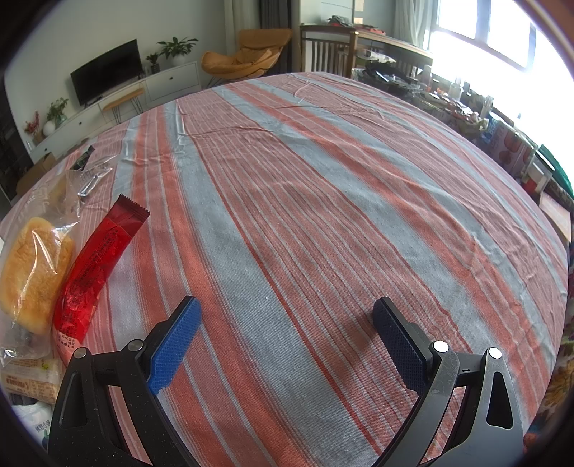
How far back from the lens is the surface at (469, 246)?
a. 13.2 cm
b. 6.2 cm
a
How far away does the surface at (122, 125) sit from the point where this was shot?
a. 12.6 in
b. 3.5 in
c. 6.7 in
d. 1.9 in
a
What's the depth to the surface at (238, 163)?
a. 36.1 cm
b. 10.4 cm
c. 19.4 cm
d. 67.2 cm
c
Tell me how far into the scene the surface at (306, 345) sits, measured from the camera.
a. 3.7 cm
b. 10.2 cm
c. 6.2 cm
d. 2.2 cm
b
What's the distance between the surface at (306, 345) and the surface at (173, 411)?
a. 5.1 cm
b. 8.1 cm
b
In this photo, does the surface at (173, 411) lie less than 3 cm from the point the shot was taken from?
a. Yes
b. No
b
